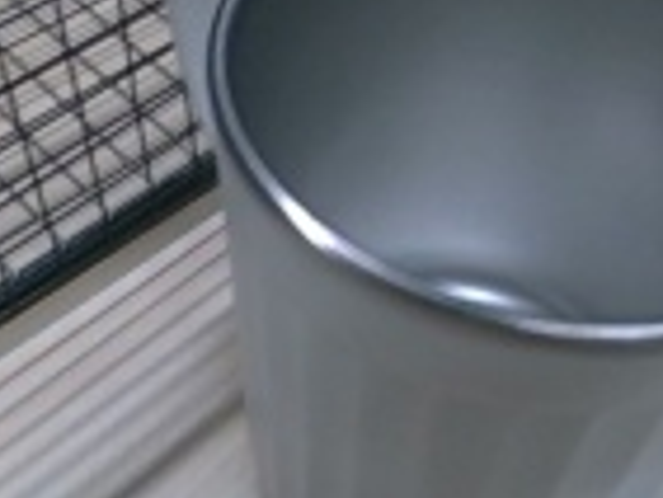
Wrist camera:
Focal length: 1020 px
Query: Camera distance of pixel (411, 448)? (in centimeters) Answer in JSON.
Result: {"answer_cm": 12.6}
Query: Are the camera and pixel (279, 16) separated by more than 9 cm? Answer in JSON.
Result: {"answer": true}
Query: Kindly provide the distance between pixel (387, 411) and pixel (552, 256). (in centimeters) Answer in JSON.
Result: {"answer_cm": 9.7}
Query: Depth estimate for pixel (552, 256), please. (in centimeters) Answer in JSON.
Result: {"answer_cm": 20.9}
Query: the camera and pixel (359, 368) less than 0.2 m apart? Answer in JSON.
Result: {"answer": true}
